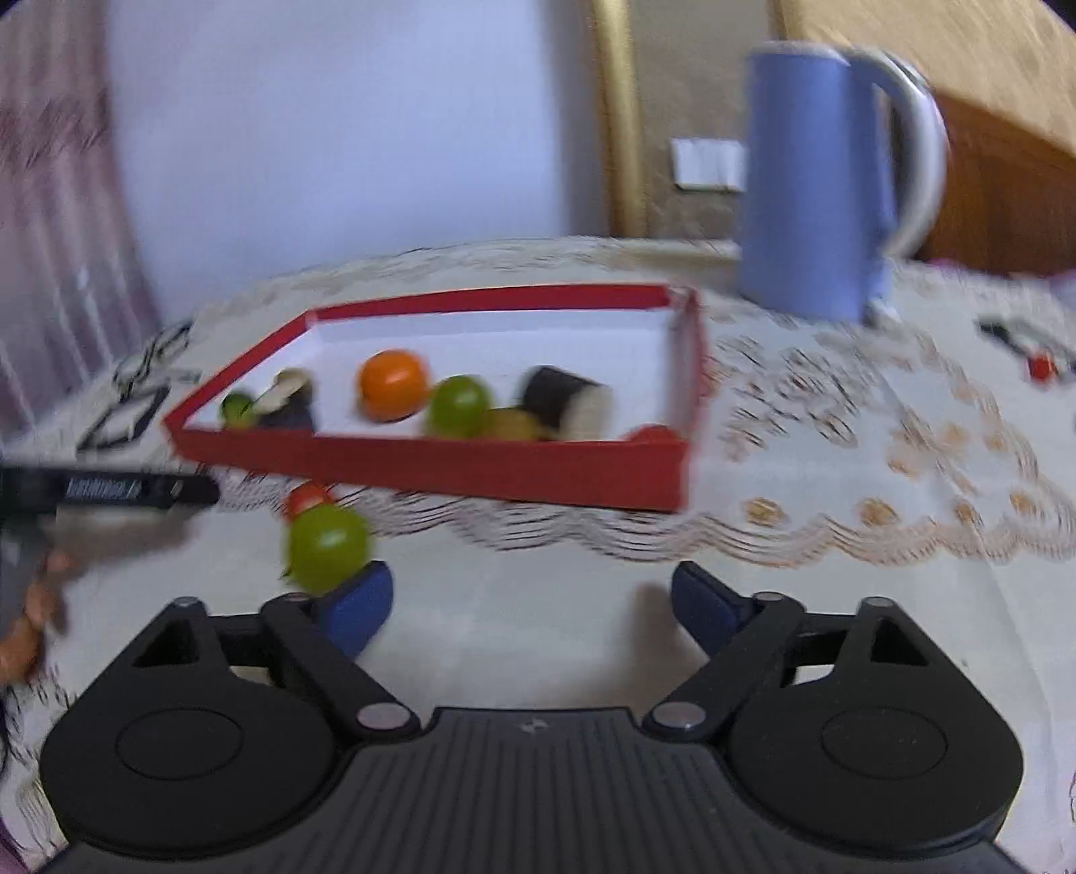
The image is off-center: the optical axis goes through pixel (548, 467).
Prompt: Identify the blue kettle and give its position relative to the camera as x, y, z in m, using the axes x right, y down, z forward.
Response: [0.220, -0.164, 0.314]

